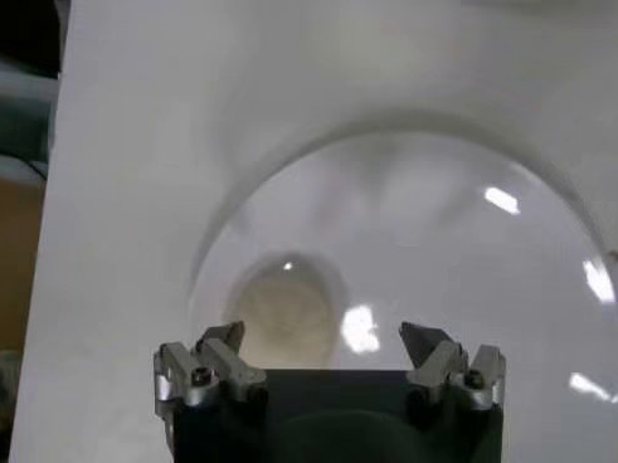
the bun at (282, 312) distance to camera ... 31cm
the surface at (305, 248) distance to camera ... 31cm
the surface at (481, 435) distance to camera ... 14cm
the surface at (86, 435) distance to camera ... 32cm
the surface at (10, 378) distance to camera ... 99cm
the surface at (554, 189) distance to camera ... 32cm
